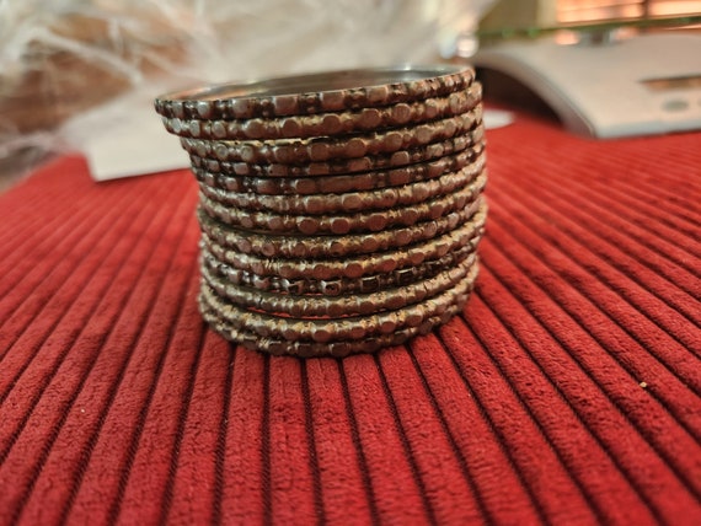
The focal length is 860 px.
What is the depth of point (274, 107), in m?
0.17
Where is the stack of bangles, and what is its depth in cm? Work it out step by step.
Location: (335, 205)
Opposite edges: (202, 242), (485, 159)
Apparent size = √((485 - 202)² + (242 - 159)²) = 295 px
True size ≈ 6.6 cm
Distance = focal length · true size / apparent size = 860 · 6.6 / 295 = 19.2 cm
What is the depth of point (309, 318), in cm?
19.5
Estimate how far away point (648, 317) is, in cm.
20.2
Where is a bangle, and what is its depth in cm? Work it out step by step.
Location: (315, 92)
Opposite edges: (155, 107), (472, 78)
Apparent size = √((472 - 155)² + (107 - 78)²) = 318 px
True size ≈ 6.9 cm
Distance = focal length · true size / apparent size = 860 · 6.9 / 318 = 18.7 cm
